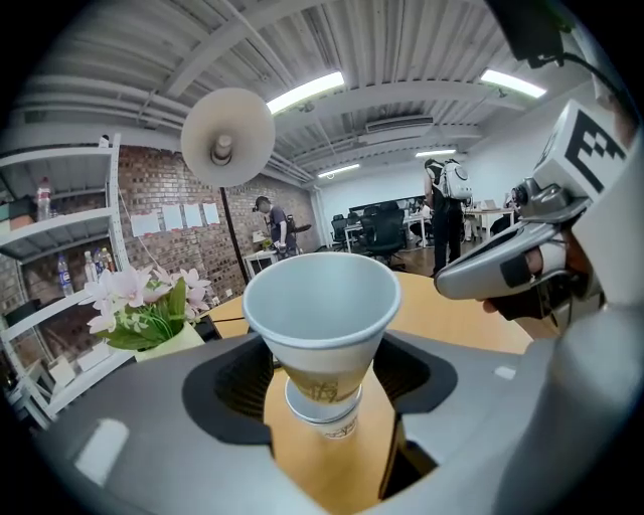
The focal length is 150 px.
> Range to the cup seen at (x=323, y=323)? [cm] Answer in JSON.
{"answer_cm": 12.0}
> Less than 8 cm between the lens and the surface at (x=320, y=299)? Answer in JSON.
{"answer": false}
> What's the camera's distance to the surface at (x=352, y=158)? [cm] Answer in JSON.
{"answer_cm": 425.4}
